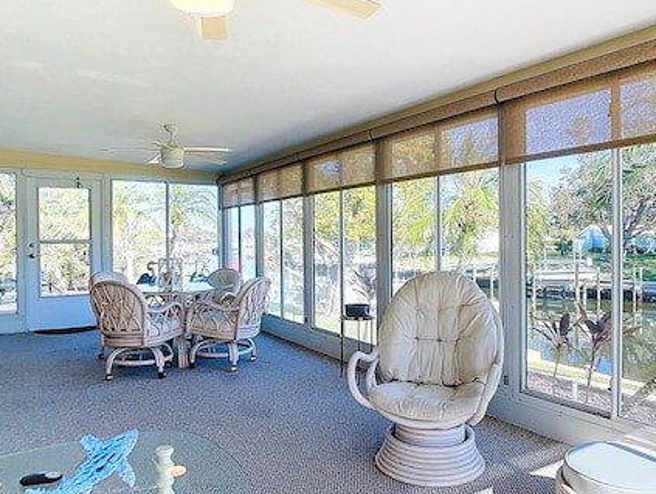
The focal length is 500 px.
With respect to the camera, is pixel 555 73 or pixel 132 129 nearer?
pixel 555 73

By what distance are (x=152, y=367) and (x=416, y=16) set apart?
4363mm

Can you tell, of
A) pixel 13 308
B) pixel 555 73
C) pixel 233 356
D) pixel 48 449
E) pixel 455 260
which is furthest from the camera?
pixel 13 308

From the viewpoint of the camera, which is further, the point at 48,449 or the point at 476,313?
the point at 476,313

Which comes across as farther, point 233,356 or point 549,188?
point 233,356

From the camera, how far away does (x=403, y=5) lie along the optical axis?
244cm

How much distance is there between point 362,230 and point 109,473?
3.58m

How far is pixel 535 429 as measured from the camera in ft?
11.0

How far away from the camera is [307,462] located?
3.00m

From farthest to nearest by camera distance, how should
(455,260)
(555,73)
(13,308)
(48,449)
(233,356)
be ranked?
(13,308)
(233,356)
(455,260)
(555,73)
(48,449)

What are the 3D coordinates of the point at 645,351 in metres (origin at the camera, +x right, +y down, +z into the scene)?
(1.89, 0.62, 2.85)

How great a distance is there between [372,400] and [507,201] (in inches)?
67.2

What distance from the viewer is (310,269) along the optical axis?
613 cm

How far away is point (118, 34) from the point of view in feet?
9.61

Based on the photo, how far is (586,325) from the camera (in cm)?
315

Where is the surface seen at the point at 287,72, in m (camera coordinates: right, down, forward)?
(-0.27, -1.23, 3.51)

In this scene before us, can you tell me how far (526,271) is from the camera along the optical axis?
137 inches

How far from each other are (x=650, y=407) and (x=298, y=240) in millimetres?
4404

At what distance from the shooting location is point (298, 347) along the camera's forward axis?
6.18 m

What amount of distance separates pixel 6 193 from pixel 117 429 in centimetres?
504

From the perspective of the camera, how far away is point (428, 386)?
315 cm

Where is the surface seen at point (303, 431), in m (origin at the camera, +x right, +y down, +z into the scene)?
(-0.16, 1.25, 3.49)

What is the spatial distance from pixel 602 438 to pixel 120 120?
16.2 feet
